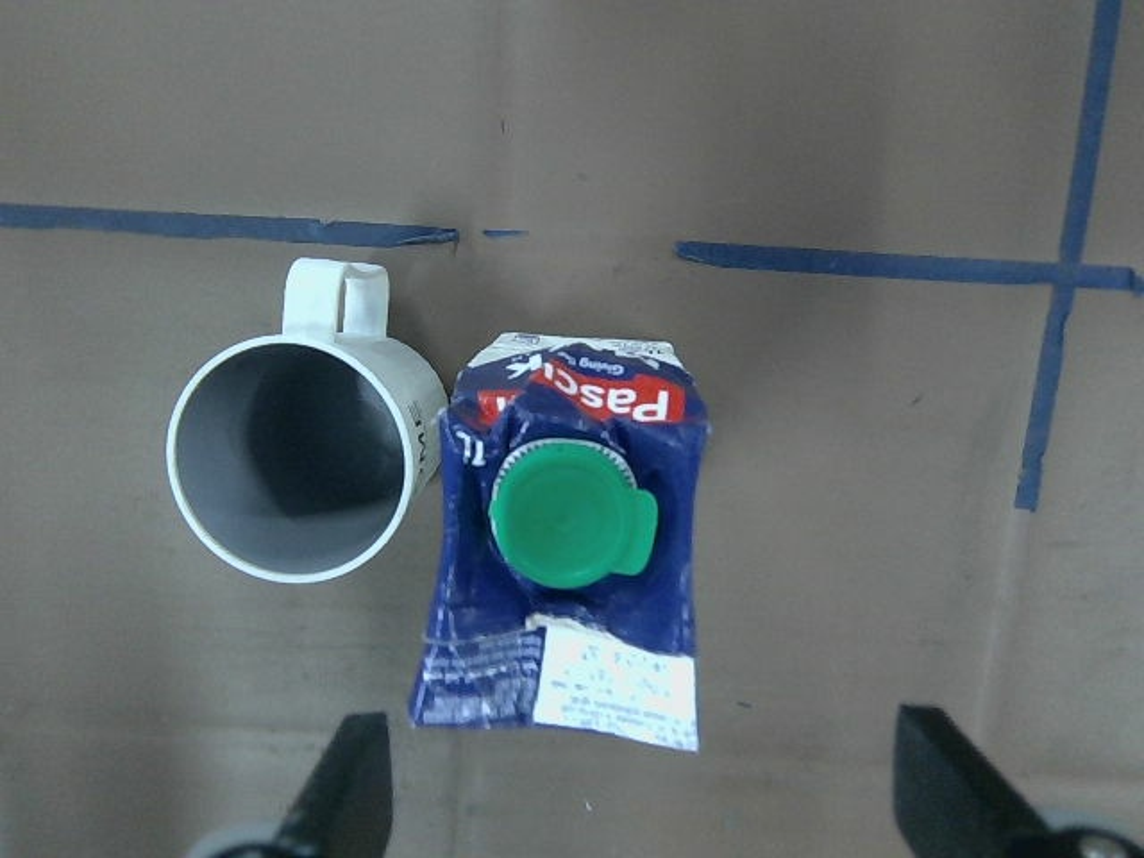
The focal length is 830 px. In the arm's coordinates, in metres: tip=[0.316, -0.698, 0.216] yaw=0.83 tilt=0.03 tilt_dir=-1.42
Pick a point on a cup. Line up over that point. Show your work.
Cup: at (304, 463)
Where the gripper would land: (633, 688)
Error right in the image ≈ -0.133 m
Error up in the image ≈ 0.022 m
Image right, in the arm's axes = (cos(yaw), sin(yaw)) = (cos(0.83), sin(0.83)) = (0.675, 0.738)
Image up, in the arm's axes = (-sin(yaw), cos(yaw)) = (-0.738, 0.675)
Move = error right × image right + error up × image up = -0.133 × (0.675, 0.738) + 0.022 × (-0.738, 0.675) = (-0.106, -0.083) m
New position = tip + move = (0.316, -0.698) + (-0.106, -0.083) = (0.210, -0.781) m
Distance to move = √((-0.106)² + (-0.083)²) = 0.135 m
Already lined up (within 0.02 m)? 0.135 ≥ 0.02, so no
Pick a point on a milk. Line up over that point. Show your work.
Milk: at (572, 590)
Where the gripper would land: (633, 688)
Error right in the image ≈ -0.013 m
Error up in the image ≈ 0.020 m
Image right, in the arm's axes = (cos(yaw), sin(yaw)) = (cos(0.83), sin(0.83)) = (0.675, 0.738)
Image up, in the arm's axes = (-sin(yaw), cos(yaw)) = (-0.738, 0.675)
Move = error right × image right + error up × image up = -0.013 × (0.675, 0.738) + 0.020 × (-0.738, 0.675) = (-0.024, 0.004) m
New position = tip + move = (0.316, -0.698) + (-0.024, 0.004) = (0.292, -0.694) m
Distance to move = √((-0.024)² + 0.004²) = 0.024 m
Already lined up (within 0.02 m)? 0.024 ≥ 0.02, so no
